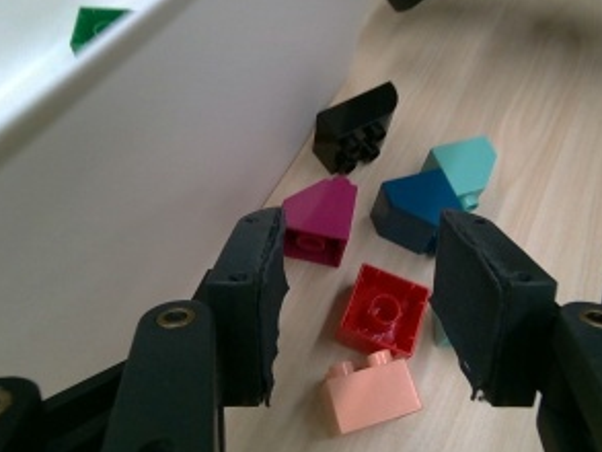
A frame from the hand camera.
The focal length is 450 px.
**Question:** If this image were displayed mirrored, would the teal block at (463, 163) show up on the right or left half?
[a] left
[b] right
**Answer:** a

**Question:** Is it wrong to say that the salmon block at (372, 395) sits right of the teal block at (463, 163) from the camera's point of view?
[a] yes
[b] no
**Answer:** a

**Question:** Would pulling the magenta block at (321, 222) toward the dark blue block at (418, 208) mean dragging it to the left in the image?
[a] no
[b] yes
**Answer:** a

